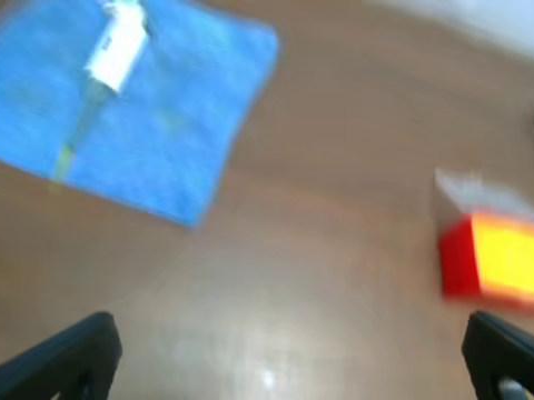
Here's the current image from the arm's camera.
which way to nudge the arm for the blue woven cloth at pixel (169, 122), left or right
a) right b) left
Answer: b
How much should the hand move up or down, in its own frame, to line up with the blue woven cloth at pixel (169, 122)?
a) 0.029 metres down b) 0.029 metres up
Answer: a
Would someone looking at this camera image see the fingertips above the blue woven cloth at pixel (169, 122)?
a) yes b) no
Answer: b
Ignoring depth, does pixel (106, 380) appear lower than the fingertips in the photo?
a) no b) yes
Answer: b
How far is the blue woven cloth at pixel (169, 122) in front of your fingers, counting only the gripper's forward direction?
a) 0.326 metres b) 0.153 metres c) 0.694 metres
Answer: a
